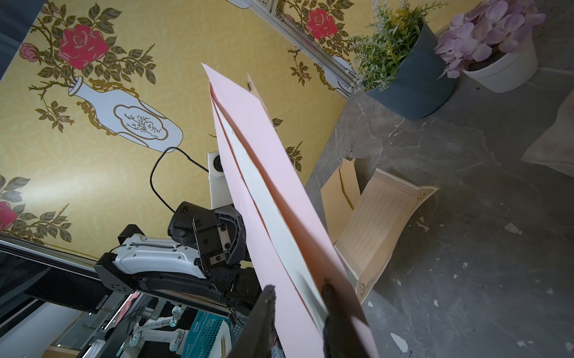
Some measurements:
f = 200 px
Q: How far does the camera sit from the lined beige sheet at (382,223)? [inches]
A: The camera is 15 inches from the lined beige sheet at (382,223).
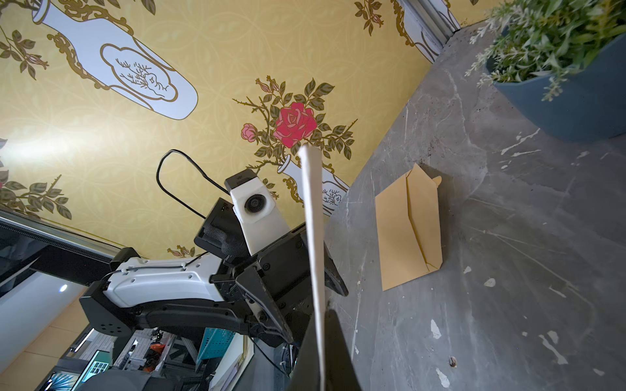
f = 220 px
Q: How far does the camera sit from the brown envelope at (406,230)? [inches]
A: The camera is 16 inches from the brown envelope at (406,230).
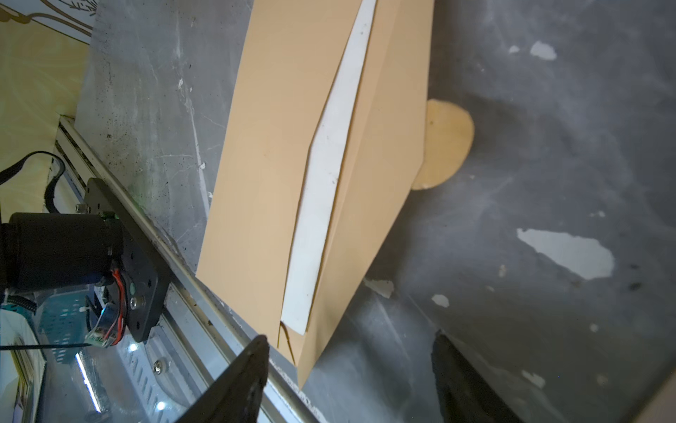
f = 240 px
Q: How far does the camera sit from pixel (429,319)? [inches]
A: The camera is 4 inches from pixel (429,319).
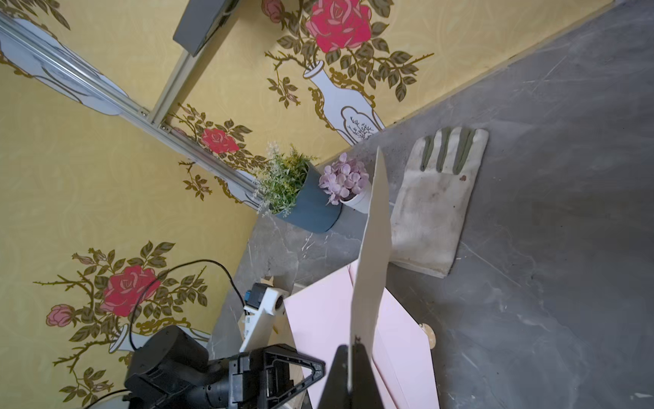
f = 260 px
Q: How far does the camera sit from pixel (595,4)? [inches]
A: The camera is 14 inches from pixel (595,4).
